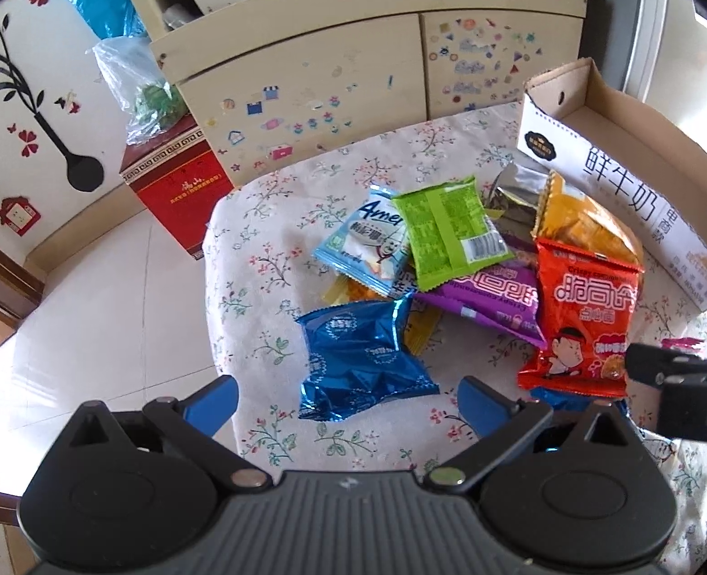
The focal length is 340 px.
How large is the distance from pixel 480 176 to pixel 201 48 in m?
0.315

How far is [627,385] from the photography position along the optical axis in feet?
0.620

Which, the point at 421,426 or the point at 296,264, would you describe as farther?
the point at 296,264

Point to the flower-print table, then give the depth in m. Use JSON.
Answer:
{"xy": [271, 248], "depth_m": 0.314}

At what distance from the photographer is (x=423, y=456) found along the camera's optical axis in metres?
0.201

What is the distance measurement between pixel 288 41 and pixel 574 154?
12.05 inches

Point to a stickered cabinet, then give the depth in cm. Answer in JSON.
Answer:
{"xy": [330, 76], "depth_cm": 31.7}

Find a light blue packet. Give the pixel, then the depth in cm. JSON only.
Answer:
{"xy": [366, 239], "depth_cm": 26.1}

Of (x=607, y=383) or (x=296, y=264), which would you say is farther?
(x=296, y=264)

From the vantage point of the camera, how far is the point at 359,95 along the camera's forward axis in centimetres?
34.6

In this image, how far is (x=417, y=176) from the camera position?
1.108ft

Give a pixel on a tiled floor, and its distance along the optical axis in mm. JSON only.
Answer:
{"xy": [103, 289], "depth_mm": 763}

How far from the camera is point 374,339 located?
0.672 feet

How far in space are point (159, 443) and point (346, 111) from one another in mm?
383

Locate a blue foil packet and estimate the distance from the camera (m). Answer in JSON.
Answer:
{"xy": [361, 357], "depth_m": 0.193}

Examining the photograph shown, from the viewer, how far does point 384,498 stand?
0.173ft

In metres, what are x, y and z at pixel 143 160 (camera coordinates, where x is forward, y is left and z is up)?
(0.479, 0.367, 0.227)

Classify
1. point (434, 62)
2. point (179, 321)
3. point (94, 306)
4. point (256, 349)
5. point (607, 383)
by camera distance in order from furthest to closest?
point (94, 306), point (179, 321), point (434, 62), point (256, 349), point (607, 383)

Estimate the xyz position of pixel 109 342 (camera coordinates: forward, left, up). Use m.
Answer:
(0.667, 0.604, -0.132)

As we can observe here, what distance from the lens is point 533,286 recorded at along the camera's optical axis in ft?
0.676

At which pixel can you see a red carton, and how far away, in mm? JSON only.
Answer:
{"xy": [176, 185], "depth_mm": 549}

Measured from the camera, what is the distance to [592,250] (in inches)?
8.18

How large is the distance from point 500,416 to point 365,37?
14.24 inches
